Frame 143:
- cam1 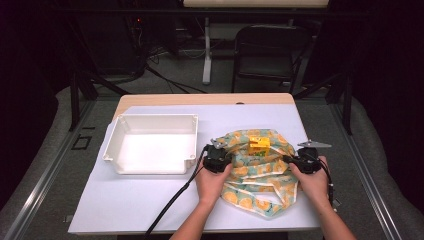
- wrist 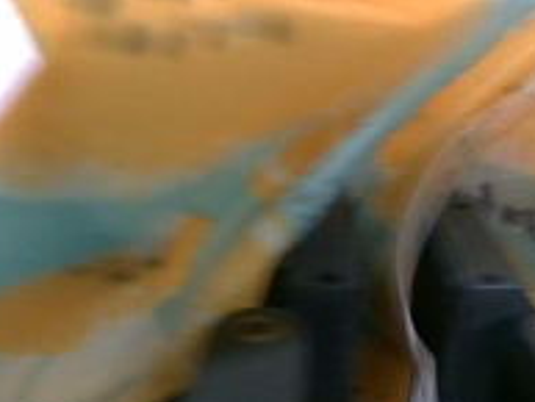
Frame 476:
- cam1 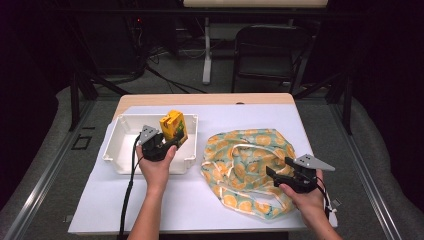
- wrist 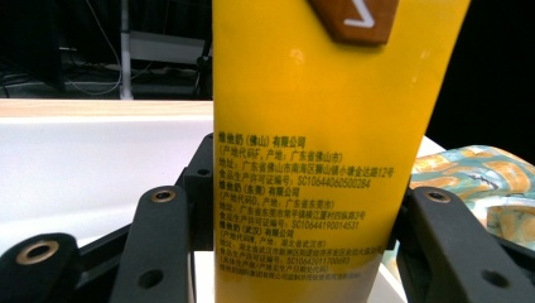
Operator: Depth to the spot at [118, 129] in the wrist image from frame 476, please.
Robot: 18.5 cm.
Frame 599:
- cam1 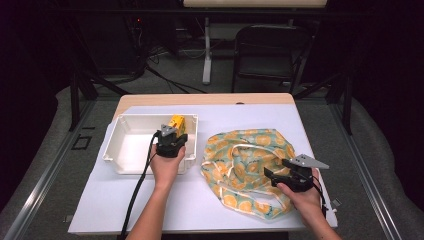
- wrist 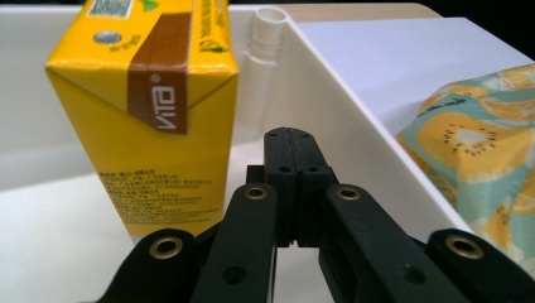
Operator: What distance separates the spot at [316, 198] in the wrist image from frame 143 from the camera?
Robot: 9.5 cm.
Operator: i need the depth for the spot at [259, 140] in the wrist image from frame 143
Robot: 9.4 cm.
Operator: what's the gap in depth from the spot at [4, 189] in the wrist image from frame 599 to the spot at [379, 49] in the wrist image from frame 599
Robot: 17.4 cm.
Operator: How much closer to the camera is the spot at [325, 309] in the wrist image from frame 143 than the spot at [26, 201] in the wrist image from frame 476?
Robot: 10.4 cm.
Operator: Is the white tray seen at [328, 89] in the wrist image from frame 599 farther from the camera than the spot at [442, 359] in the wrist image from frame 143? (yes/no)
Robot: Yes.
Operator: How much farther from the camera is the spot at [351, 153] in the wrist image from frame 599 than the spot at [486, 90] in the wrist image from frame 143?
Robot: 2.2 cm.
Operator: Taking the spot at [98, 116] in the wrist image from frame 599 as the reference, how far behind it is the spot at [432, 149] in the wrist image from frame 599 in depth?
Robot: 5.6 cm.
